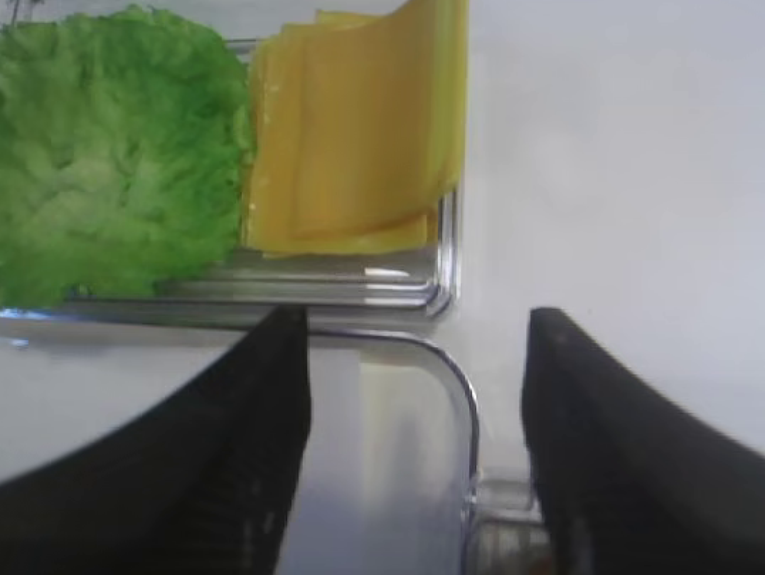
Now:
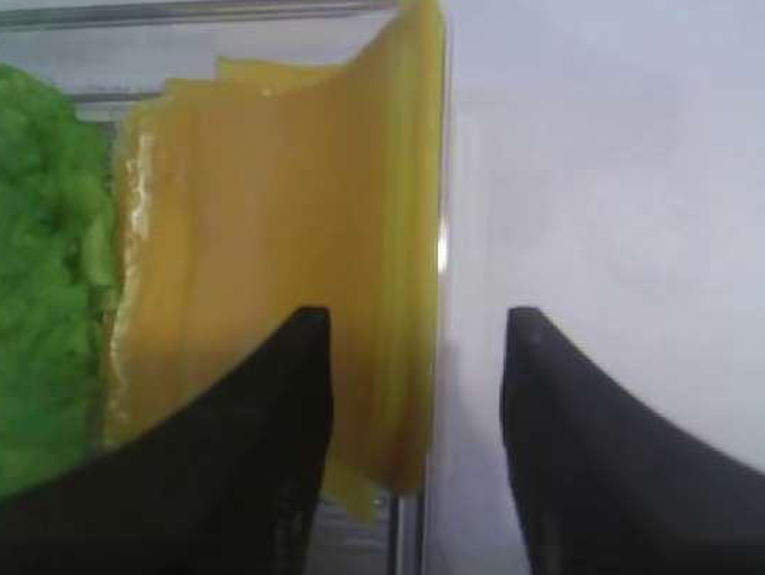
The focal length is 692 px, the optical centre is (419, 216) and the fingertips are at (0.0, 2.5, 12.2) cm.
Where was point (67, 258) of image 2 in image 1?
[224, 126]
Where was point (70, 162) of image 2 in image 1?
[222, 74]
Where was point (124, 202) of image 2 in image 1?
[258, 99]
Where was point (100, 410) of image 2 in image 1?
[243, 226]
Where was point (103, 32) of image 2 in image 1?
out of view
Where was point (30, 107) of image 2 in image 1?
[194, 41]
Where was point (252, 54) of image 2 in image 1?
[338, 7]
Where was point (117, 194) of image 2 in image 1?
[253, 93]
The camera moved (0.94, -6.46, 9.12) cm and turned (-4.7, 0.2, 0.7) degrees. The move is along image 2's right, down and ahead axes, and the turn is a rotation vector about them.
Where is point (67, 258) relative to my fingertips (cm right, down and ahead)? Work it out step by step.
In image 1: (224, 126)
Lens distortion: small
With the camera's turn undone = (224, 126) rotated by (4.7, -0.2, -0.7) degrees = (217, 70)
Disparity in y = 70 - 258 = -188 px
Pixels from centre = 70 - 216 = -146 px
Depth = (focal length * move down - pixels from centre * move ahead) / disparity = (692 * (-6.46) - (-146) * 9.12) / (-188) = (-4470.32 - (-1331.52)) / (-188) = -3138.8 / (-188) = 16.7 cm
Right of the camera = (x - centre x) * depth / focal length = (67 - 419) * 16.7 / 692 = -8.5 cm
Down from the camera = (y - centre y) * depth / focal length = (258 - 216) * 16.7 / 692 = 1.0 cm
Offset = (right, down, depth) - fingertips = (-8.5, 1.0, 16.7) - (0.0, 2.5, 12.2) = (-8.5, -1.5, 4.5) cm
If I closed now, would that point be between the fingertips? no
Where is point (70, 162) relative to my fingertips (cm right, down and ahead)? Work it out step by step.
In image 1: (222, 74)
Lens distortion: small
With the camera's turn undone = (222, 74) rotated by (4.7, -0.2, -0.7) degrees = (213, 16)
Disparity in y = 16 - 162 = -146 px
Pixels from centre = 16 - 216 = -200 px
Depth = (focal length * move down - pixels from centre * move ahead) / disparity = (692 * (-6.46) - (-200) * 9.12) / (-146) = (-4470.32 - (-1824)) / (-146) = -2646.32 / (-146) = 18.1 cm
Right of the camera = (x - centre x) * depth / focal length = (70 - 419) * 18.1 / 692 = -9.1 cm
Down from the camera = (y - centre y) * depth / focal length = (162 - 216) * 18.1 / 692 = -1.4 cm
Offset = (right, down, depth) - fingertips = (-9.1, -1.4, 18.1) - (0.0, 2.5, 12.2) = (-9.1, -3.9, 5.9) cm
If I closed now, would that point be between the fingertips? no
